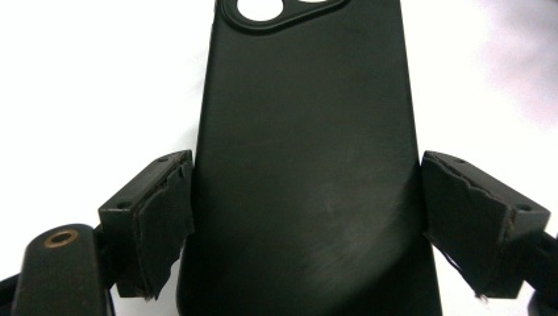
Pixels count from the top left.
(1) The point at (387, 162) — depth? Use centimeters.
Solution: About 8.6 cm from the camera.
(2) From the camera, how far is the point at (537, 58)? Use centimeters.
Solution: Roughly 19.9 cm.
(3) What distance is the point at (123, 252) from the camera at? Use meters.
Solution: Estimated at 0.060 m.
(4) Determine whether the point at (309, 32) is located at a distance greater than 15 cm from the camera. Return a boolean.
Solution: False
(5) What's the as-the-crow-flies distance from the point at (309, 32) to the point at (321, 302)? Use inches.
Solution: They're about 3.3 in apart.
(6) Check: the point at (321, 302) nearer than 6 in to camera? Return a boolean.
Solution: True
